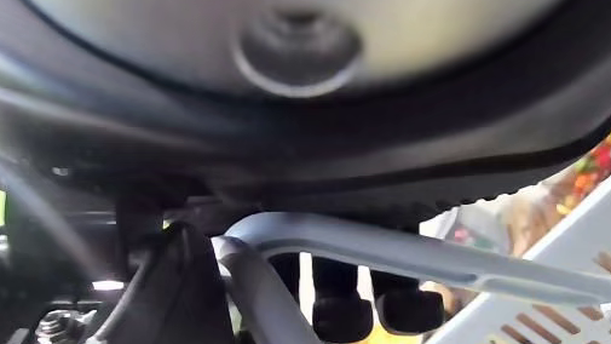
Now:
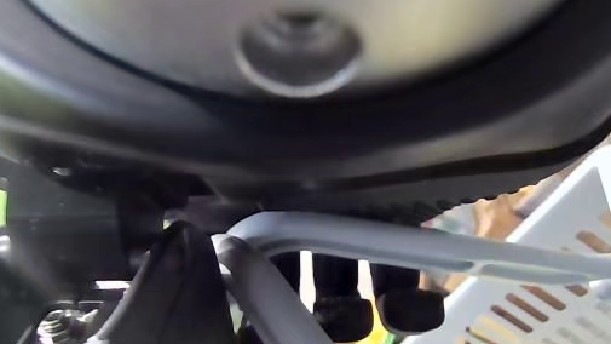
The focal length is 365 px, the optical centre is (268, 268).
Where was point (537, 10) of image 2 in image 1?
on the gripper
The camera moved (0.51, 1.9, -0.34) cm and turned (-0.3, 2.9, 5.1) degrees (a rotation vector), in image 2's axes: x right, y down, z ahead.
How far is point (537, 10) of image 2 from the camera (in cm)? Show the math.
In image 1: it moves with the camera, so can't triangulate
Depth by eye ≈ 4.2 cm
